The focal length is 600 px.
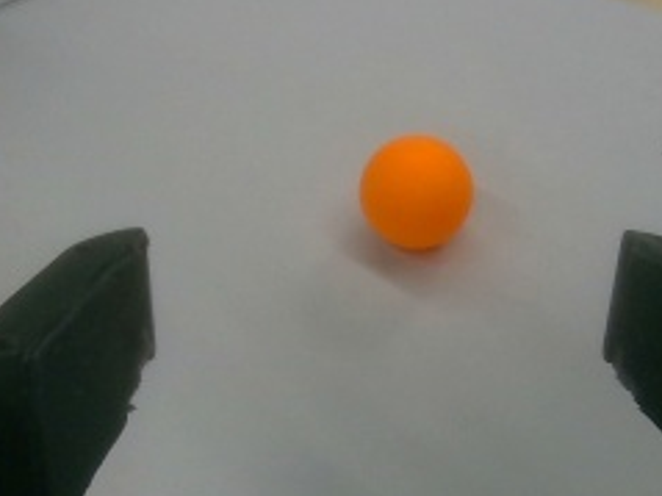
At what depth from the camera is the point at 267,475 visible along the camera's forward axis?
0.575 feet

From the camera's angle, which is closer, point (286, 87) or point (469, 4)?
point (286, 87)

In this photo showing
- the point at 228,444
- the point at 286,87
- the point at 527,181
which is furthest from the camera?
the point at 286,87

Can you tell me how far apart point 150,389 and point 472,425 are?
0.330 ft

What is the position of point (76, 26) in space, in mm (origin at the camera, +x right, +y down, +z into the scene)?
(-144, -125, 332)

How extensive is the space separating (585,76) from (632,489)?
7.91 inches

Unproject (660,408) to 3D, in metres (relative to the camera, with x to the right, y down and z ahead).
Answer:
(0.046, 0.022, 0.085)

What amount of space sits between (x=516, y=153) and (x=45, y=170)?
20.5cm

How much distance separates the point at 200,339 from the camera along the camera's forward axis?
20.4 centimetres

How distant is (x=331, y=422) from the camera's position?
0.185m

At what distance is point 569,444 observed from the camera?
0.588 ft

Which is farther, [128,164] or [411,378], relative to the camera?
[128,164]

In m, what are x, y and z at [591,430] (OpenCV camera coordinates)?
(0.077, 0.054, 0.182)

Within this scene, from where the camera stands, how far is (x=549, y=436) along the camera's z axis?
0.181m

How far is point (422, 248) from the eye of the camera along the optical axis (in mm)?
212

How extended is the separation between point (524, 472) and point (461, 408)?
25 mm

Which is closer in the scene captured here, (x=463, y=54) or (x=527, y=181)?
(x=527, y=181)

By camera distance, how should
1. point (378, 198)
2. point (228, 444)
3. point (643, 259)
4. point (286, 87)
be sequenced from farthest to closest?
point (286, 87), point (378, 198), point (228, 444), point (643, 259)

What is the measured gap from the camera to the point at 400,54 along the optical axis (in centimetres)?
31.0

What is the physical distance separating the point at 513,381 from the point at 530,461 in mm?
25

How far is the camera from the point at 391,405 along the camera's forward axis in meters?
0.188

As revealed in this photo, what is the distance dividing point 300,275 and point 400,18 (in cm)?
18.5

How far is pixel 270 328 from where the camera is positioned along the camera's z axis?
20.7 centimetres
